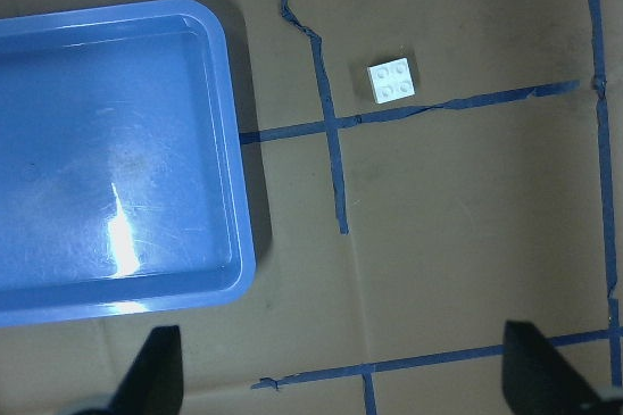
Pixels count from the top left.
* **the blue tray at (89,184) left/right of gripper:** left
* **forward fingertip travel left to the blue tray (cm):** 32
